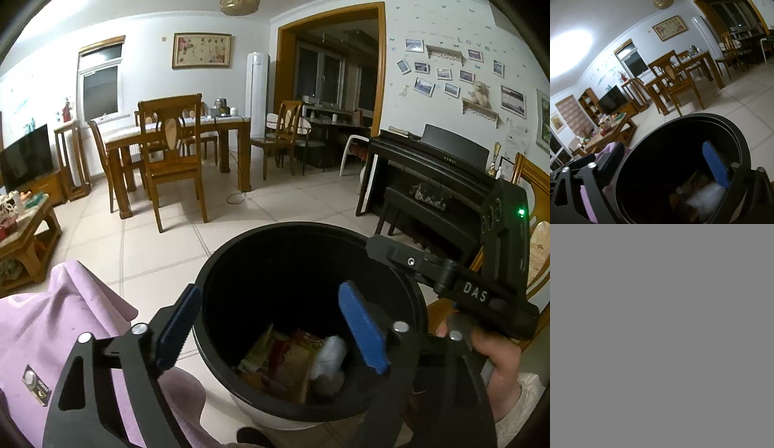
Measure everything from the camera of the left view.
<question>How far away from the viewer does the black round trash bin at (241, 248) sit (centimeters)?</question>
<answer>Approx. 28.6 cm.</answer>
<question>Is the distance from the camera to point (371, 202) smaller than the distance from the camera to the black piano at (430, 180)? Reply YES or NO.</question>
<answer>NO.</answer>
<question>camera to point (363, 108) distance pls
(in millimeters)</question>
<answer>Approx. 4054 mm.</answer>
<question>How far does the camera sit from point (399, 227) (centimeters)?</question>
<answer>Approx. 161.6 cm.</answer>
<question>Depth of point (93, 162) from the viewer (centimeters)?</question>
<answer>Approx. 228.1 cm.</answer>
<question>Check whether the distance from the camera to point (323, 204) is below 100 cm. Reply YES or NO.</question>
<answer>NO.</answer>
